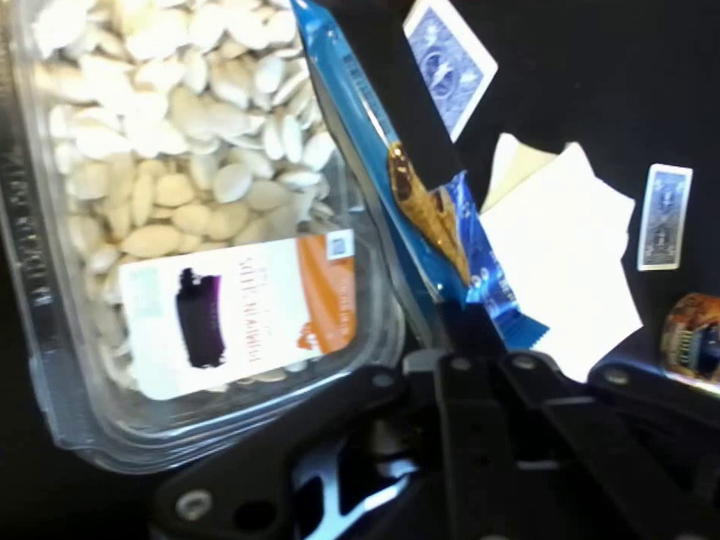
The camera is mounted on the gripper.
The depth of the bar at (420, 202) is 16 cm.
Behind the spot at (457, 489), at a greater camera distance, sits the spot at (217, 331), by 12 cm.
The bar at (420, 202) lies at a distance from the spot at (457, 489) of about 9 cm.
